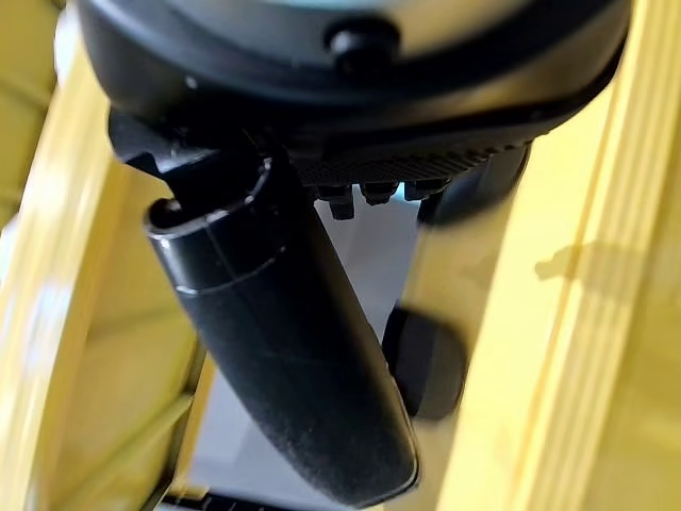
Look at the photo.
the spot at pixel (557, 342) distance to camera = 240 millimeters
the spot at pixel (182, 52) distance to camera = 49 millimeters
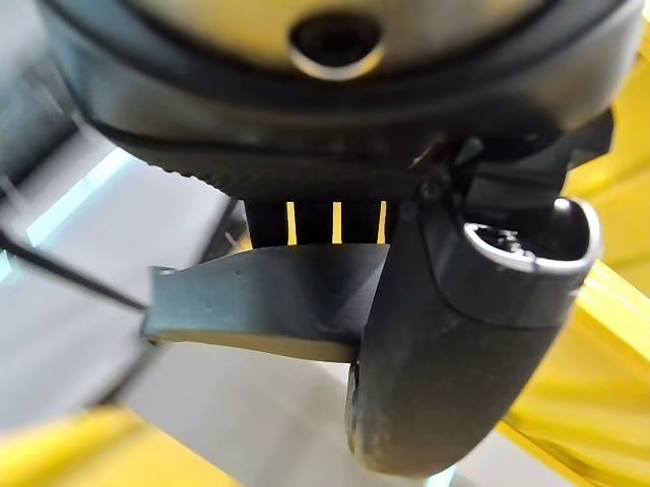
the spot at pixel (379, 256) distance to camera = 94 millimeters
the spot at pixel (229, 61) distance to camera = 48 millimeters
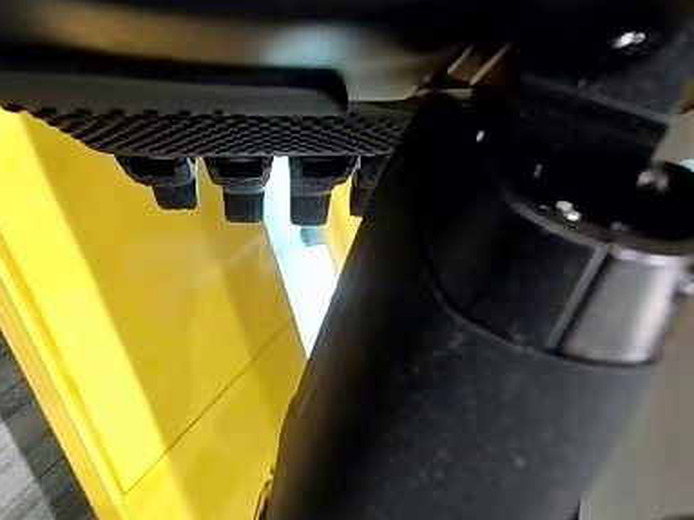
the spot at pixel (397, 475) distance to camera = 72 millimeters
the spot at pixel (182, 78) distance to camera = 63 millimeters
